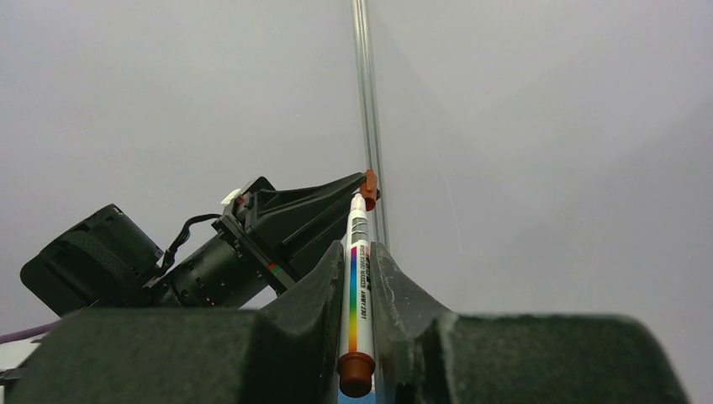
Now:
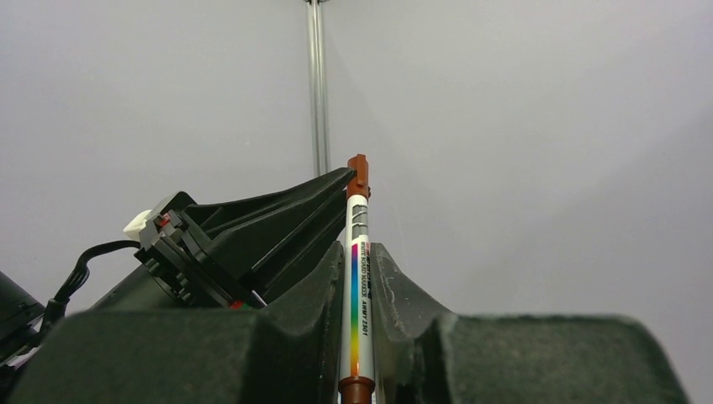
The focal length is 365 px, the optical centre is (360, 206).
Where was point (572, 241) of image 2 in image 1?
[630, 194]
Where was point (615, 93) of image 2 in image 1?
[685, 23]
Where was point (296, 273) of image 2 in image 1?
moved
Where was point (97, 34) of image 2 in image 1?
[162, 25]
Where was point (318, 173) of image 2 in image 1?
[367, 140]
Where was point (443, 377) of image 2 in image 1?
on the gripper
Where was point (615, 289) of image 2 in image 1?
[681, 244]
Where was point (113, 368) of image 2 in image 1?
on the gripper
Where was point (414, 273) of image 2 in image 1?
[464, 233]
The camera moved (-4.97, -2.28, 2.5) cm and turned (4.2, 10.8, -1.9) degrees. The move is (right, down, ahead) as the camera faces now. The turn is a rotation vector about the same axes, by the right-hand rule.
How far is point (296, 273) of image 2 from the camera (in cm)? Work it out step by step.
In image 1: it moved, so can't triangulate
Estimated depth ~ 18.2 cm
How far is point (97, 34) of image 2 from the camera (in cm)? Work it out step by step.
In image 1: (162, 25)
Lens distortion: small
Corrected for the turn = (162, 25) rotated by (-4.2, -10.8, 1.9) degrees = (78, 28)
Shift in x = 78 - 97 = -19 px
Pixels from centre = 78 - 360 = -282 px
Depth = (focal length * move right - pixels from centre * move ahead) / shift = (365 * (-4.97) - (-282) * 2.5) / (-19) = (-1814.05 - (-705)) / (-19) = -1109.05 / (-19) = 58.4 cm
